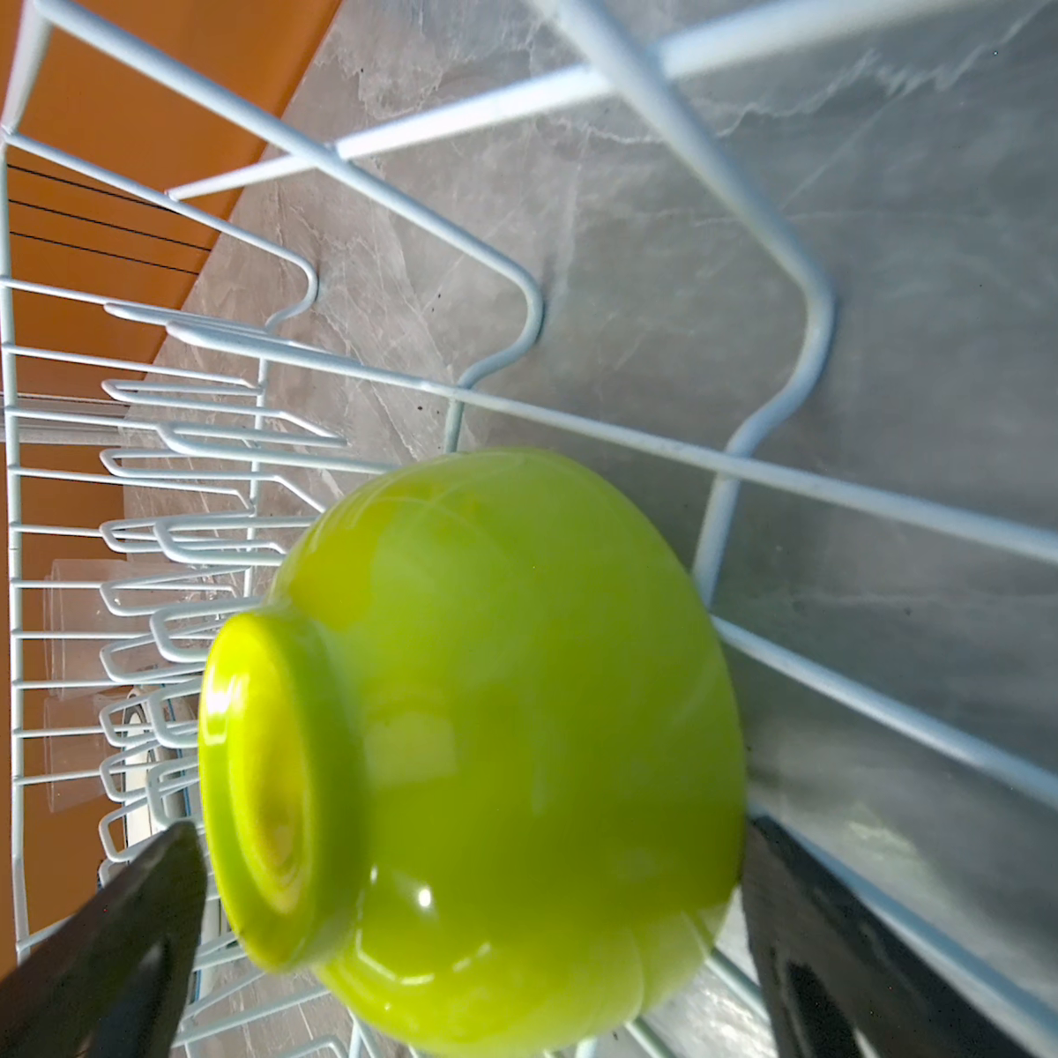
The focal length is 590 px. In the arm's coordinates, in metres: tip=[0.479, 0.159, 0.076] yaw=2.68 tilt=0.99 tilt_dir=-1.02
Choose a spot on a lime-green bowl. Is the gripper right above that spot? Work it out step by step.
Lime-green bowl: at (475, 743)
Going straight down, the gripper lands at: (462, 852)
Error right in the picture ≈ 0.010 m
Error up in the picture ≈ 0.021 m
Picture right, in the arm's axes = (cos(yaw), sin(yaw)) = (cos(2.68), sin(2.68)) = (-0.895, 0.445)
Picture up, in the arm's axes = (-sin(yaw), cos(yaw)) = (-0.445, -0.895)
Move = error right × picture right + error up × picture up = 0.010 × (-0.895, 0.445) + 0.021 × (-0.445, -0.895) = (-0.018, -0.014) m
Goal = tip + move = (0.479, 0.159) + (-0.018, -0.014) = (0.461, 0.145) m
Length of the move = √((-0.018)² + (-0.014)²) = 0.023 m
Lined up (within 0.02 m)? 0.023 ≥ 0.02, so no
